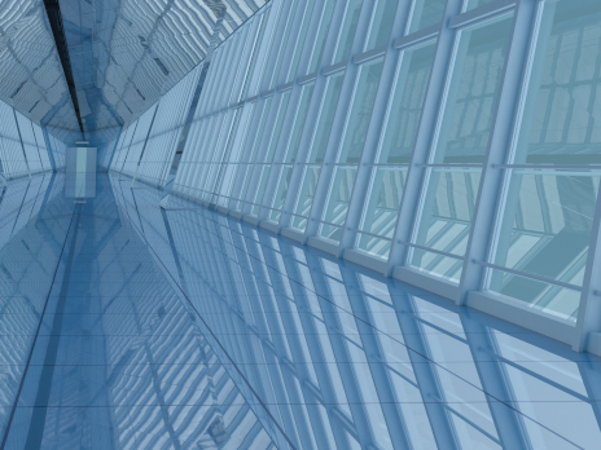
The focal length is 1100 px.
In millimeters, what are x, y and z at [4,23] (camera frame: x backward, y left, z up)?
(-23510, 6331, 3987)

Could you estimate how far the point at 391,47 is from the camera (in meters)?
12.6

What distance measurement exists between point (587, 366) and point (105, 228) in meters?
12.0

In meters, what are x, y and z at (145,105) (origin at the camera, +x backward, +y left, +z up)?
(-62.29, 8.44, 6.10)

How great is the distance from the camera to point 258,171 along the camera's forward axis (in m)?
20.5

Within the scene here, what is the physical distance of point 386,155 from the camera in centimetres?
2534

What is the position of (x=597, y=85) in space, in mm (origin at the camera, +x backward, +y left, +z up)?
(-32115, -8266, 3764)

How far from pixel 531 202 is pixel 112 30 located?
1114 centimetres

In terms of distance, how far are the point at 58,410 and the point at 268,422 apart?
0.84m

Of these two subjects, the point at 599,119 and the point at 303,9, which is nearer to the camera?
the point at 303,9

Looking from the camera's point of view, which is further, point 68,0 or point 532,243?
point 532,243

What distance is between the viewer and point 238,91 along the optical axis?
81.6 feet

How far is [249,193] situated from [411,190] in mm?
9996

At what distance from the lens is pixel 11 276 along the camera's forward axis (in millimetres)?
10141

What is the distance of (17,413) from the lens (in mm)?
4829

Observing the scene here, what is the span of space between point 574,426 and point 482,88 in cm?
2360

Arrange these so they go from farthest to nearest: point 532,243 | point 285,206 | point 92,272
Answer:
point 532,243 → point 285,206 → point 92,272

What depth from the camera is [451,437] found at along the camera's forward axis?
15.2ft

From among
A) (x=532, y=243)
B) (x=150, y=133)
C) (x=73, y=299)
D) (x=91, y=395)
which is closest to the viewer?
(x=91, y=395)

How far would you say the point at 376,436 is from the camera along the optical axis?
15.1ft

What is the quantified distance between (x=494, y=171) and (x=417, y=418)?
4021mm

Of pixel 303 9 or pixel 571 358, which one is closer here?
pixel 571 358

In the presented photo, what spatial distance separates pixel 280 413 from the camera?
16.3 ft
